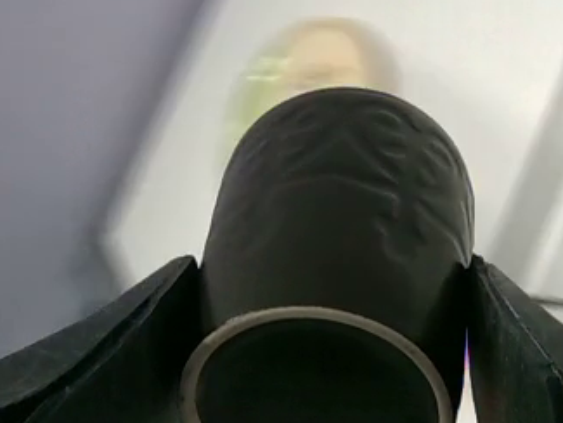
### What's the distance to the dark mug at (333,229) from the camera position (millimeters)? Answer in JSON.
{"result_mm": 127}

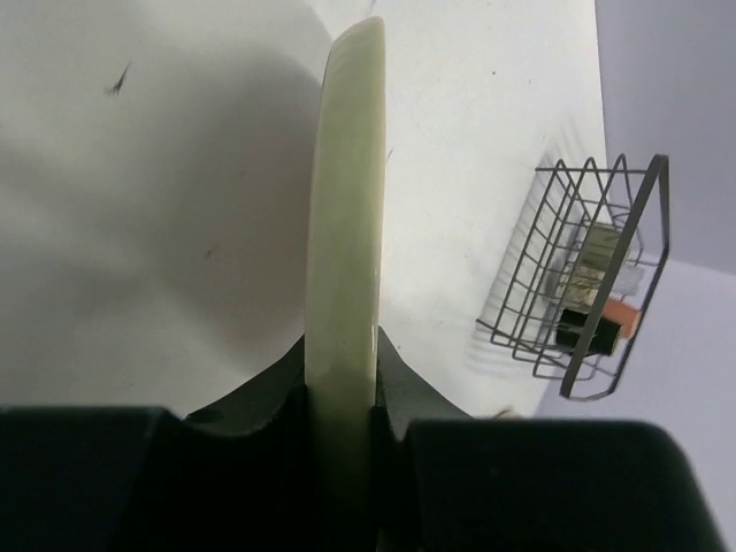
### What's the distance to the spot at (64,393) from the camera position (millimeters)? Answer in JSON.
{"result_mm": 179}

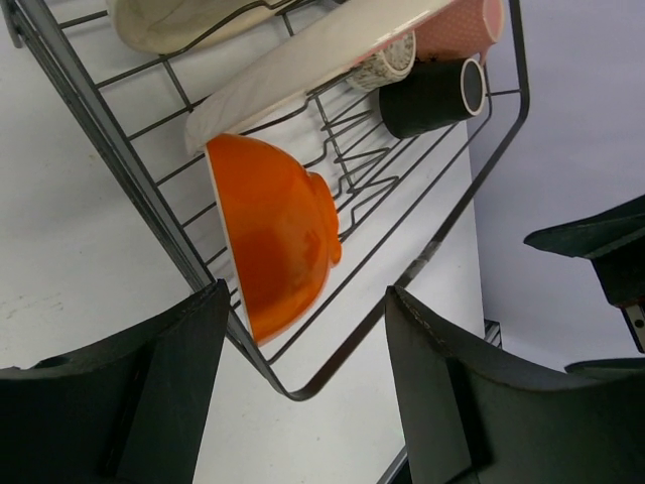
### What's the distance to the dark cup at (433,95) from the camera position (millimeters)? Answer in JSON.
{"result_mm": 346}

